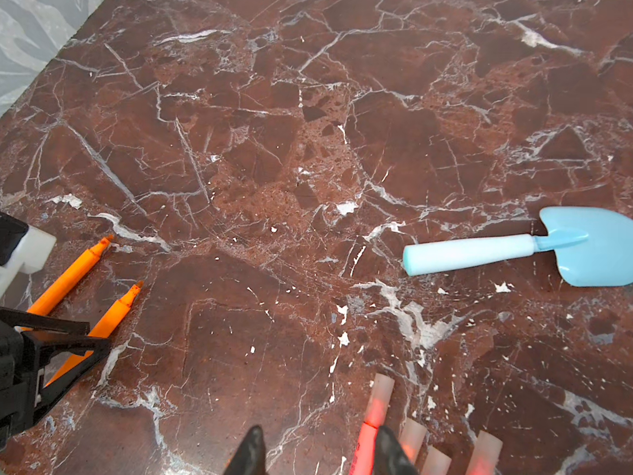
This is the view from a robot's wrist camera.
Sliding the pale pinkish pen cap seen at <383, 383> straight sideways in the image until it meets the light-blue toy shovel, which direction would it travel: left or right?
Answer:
Right
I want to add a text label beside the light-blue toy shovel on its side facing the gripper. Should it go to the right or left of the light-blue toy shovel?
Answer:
Left
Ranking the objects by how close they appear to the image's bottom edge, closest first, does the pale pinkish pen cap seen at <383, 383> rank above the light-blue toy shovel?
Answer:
Yes
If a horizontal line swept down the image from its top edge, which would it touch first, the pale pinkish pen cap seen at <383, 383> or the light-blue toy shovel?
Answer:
The light-blue toy shovel
